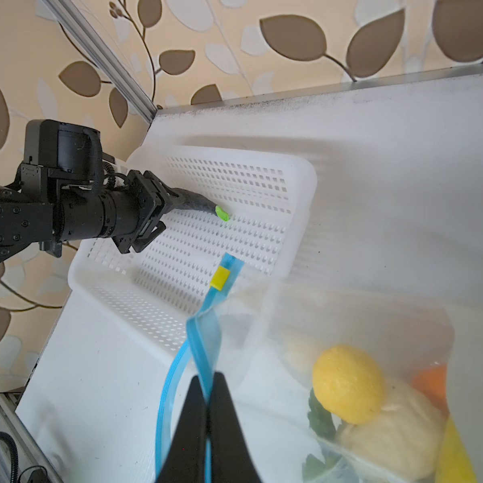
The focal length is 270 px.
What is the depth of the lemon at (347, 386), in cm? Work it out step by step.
Real size ≈ 5.6 cm
Edge pixels: (331, 412), (368, 354)
Size in pixels = sqrt((368 - 331)^2 + (412 - 354)^2) = 69 px
Distance from the camera = focal length * real size / size in pixels = 270 * 5.6 / 69 = 21.9 cm
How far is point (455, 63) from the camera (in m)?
0.388
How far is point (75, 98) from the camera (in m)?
0.623
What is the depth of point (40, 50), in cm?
55.3
